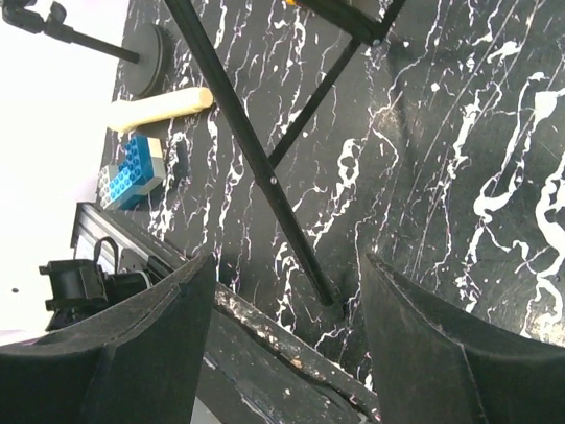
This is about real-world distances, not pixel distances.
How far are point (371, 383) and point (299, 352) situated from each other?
9.0cm

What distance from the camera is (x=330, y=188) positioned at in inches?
15.25

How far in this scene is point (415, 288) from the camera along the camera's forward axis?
107mm

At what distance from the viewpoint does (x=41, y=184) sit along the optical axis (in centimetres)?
75.0

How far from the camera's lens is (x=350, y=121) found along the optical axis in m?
0.374

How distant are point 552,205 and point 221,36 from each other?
1.377 ft

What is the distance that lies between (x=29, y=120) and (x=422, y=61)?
66.6 cm

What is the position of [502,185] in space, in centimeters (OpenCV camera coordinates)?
(15.4, -1.9, 28.2)

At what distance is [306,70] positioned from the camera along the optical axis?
0.414 meters

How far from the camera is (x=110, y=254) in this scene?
70.5 cm

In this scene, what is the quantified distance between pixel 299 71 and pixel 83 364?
402 mm

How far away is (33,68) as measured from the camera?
68.5cm

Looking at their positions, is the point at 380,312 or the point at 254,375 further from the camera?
the point at 254,375

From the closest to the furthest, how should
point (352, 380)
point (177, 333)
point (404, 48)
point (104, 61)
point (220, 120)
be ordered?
1. point (177, 333)
2. point (404, 48)
3. point (352, 380)
4. point (220, 120)
5. point (104, 61)

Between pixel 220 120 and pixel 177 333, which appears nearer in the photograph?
pixel 177 333

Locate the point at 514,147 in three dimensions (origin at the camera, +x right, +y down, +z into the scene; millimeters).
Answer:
(160, -44, 277)

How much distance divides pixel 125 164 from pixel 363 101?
0.385 metres

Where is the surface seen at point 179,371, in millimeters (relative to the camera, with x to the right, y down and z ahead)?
(-26, 41, 105)

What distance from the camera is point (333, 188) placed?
38.4cm

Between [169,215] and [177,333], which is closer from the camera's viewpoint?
[177,333]

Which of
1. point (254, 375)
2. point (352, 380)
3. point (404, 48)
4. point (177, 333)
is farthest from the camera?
point (254, 375)

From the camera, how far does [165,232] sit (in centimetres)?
59.1

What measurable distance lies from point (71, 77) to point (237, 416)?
626 millimetres
